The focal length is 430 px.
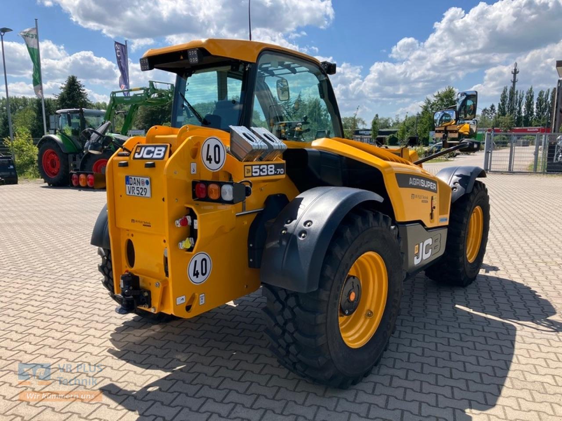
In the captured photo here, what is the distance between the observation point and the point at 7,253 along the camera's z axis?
6613 millimetres

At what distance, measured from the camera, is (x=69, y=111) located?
1619cm

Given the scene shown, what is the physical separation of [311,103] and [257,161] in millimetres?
1235

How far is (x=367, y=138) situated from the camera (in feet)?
38.8

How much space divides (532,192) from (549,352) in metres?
11.2

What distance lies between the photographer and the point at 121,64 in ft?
76.0

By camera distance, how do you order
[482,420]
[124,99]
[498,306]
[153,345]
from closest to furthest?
[482,420] < [153,345] < [498,306] < [124,99]

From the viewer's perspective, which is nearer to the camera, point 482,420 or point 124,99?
point 482,420

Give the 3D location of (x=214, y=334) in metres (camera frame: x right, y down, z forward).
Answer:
(-0.58, 1.09, 3.79)

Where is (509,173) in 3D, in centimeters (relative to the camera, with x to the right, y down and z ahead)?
(1023, -168, 1944)

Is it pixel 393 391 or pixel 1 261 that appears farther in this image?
pixel 1 261

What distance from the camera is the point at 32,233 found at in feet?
26.8

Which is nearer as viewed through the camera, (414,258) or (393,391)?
(393,391)

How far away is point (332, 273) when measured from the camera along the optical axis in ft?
8.77

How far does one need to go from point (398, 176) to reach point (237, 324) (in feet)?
6.41

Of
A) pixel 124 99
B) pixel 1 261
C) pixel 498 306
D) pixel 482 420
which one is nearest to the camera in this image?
pixel 482 420

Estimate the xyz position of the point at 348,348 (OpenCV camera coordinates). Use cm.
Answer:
(45, 92, 288)

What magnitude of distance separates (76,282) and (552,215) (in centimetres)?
926

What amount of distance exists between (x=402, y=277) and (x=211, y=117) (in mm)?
1926

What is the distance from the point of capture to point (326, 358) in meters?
2.67

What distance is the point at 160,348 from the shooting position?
140 inches

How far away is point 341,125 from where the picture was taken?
4.18 meters

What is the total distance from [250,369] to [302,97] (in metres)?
2.25
